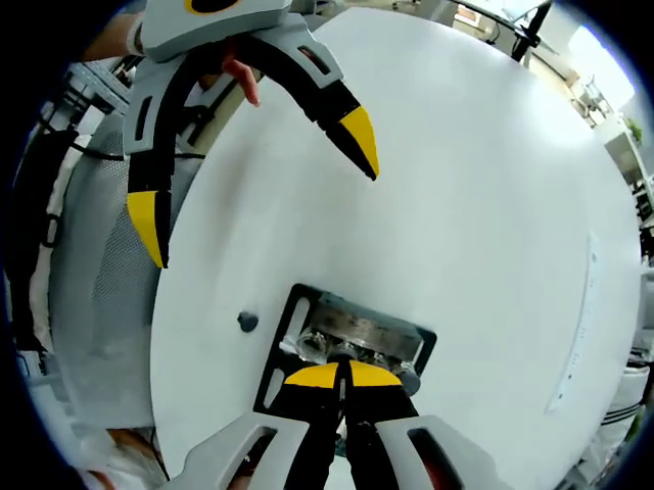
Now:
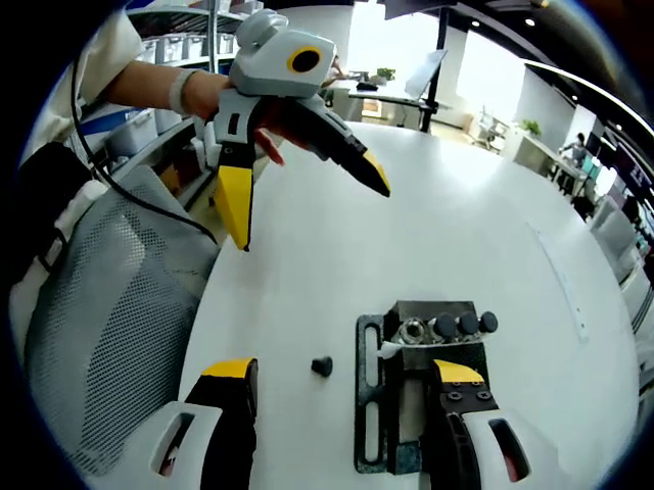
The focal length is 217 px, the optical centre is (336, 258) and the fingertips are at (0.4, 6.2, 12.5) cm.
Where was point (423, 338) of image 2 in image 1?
[322, 357]
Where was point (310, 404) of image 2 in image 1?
[227, 351]
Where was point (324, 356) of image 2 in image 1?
[250, 314]
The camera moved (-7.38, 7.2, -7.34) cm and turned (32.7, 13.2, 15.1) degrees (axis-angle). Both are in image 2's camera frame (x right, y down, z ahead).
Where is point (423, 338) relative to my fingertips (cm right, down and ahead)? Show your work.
Same point in image 1: (322, 357)
Lens distortion: significant, but it mostly cancels in the depth
Corrected for the turn = (322, 357) rotated by (-32.7, -13.2, -15.1) degrees = (313, 615)
Disparity in y = 615 - 338 = 277 px
Pixels from centre = 615 - 258 = 357 px
Depth = (focal length * move down - pixels from centre * move ahead) / disparity = (217 * 7.2 - 357 * (-7.34)) / 277 = (1562.4 - (-2620.38)) / 277 = 4182.78 / 277 = 15.1 cm
Right of the camera: about 6.7 cm
Down from the camera: about 6.2 cm
Offset = (right, down, depth) - fingertips = (6.7, 6.2, 15.1) - (0.4, 6.2, 12.5) = (6.3, 0.0, 2.6) cm
Between the fingers? no
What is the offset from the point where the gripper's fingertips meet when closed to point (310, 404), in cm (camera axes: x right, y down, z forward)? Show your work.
Same point in image 1: (227, 351)
Lens distortion: significant, but it mostly cancels in the depth
Corrected for the turn = (227, 351) rotated by (-32.7, -13.2, -15.1) degrees = (109, 728)
Disparity in y = 728 - 404 = 324 px
Pixels from centre = 728 - 258 = 470 px
Depth = (focal length * move down - pixels from centre * move ahead) / disparity = (217 * 7.2 - 470 * (-7.34)) / 324 = (1562.4 - (-3449.8)) / 324 = 5012.2 / 324 = 15.5 cm
Right of the camera: about -2.3 cm
Down from the camera: about 12.6 cm
Offset = (right, down, depth) - fingertips = (-2.3, 12.6, 15.5) - (0.4, 6.2, 12.5) = (-2.7, 6.4, 3.0) cm
Between the fingers? no
